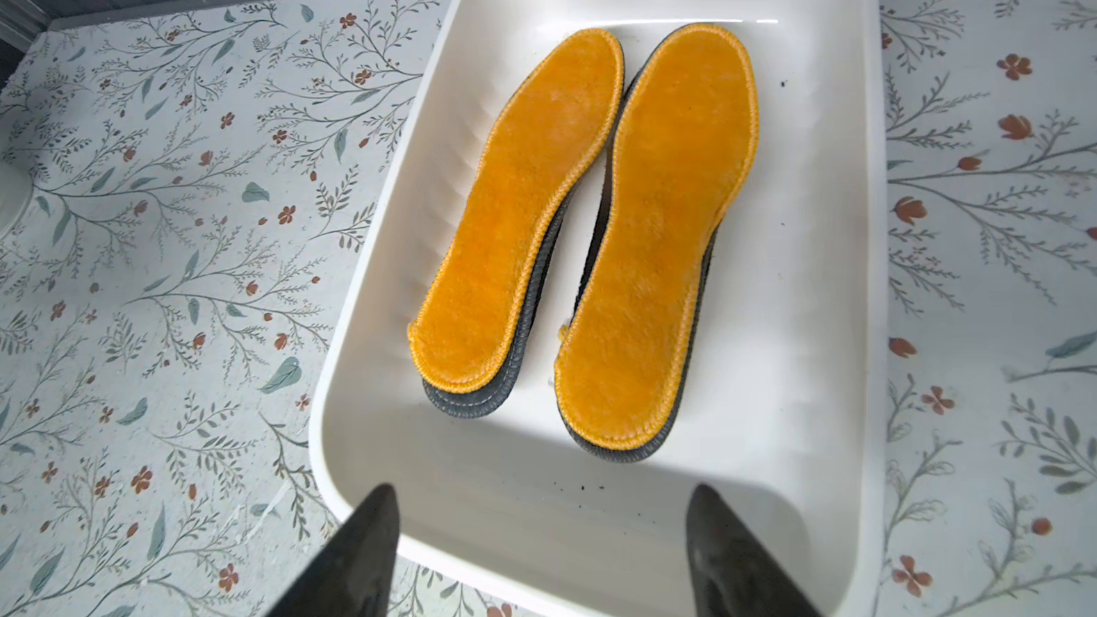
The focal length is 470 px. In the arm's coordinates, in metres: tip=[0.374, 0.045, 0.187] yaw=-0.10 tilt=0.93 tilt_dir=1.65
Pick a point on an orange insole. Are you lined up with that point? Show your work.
Orange insole: at (685, 144)
Spot straight below the gripper: (625, 496)
Offset right in the picture ≈ 0.049 m
Offset up in the picture ≈ 0.172 m
Picture right, in the arm's axes = (cos(yaw), sin(yaw)) = (cos(-0.10), sin(-0.10)) = (0.995, -0.100)
Picture up, in the arm's axes = (-sin(yaw), cos(yaw)) = (0.100, 0.995)
Move = offset right · picture right + offset up · picture up = 0.049 · (0.995, -0.100) + 0.172 · (0.100, 0.995) = (0.066, 0.166) m
Goal = tip + move = (0.374, 0.045) + (0.066, 0.166) = (0.440, 0.211) m
Length of the move = √(0.066² + 0.166²) = 0.179 m
Lined up (within 0.02 m)? 0.179 ≥ 0.02, so no
